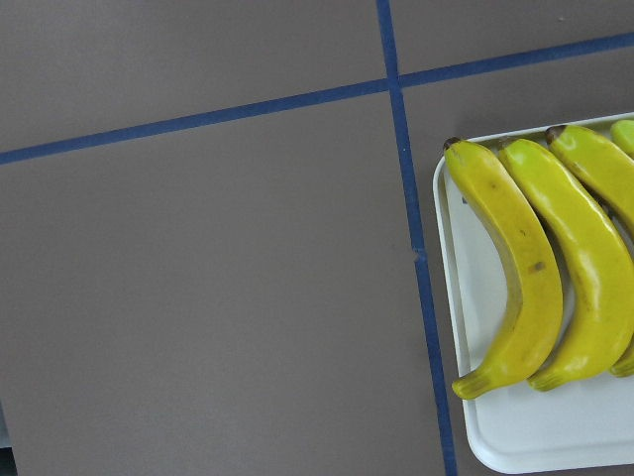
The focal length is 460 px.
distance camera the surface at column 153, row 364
15.9 inches
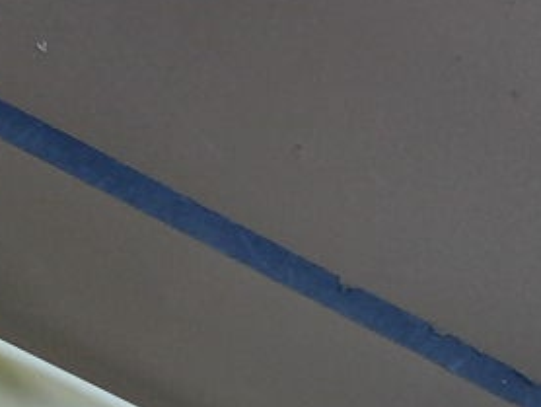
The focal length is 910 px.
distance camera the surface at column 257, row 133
10.6 inches
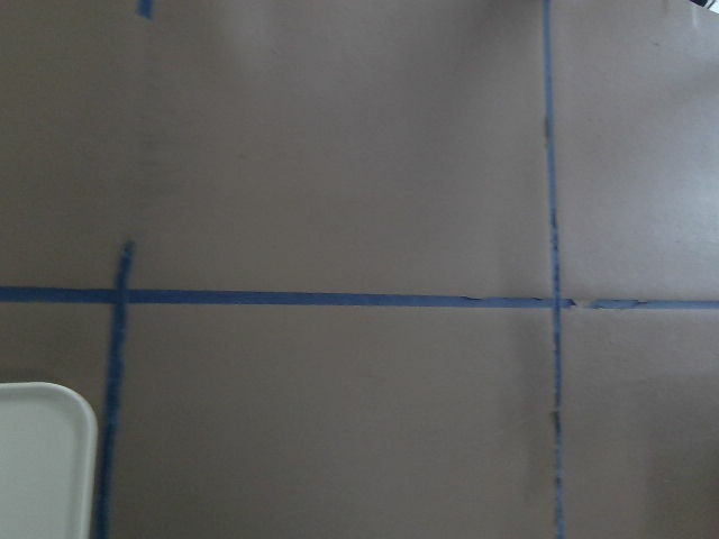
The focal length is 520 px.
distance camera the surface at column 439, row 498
17.2 inches
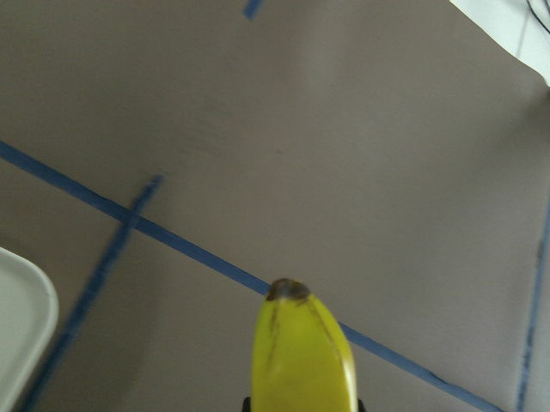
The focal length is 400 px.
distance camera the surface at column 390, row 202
15.0 inches
